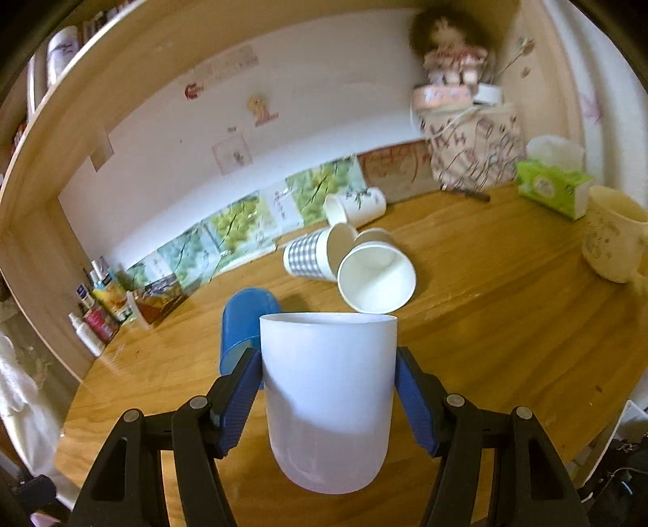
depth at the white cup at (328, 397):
86 millimeters
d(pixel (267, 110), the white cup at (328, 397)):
510 millimeters
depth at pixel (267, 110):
393 millimeters
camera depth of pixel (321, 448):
90 millimeters
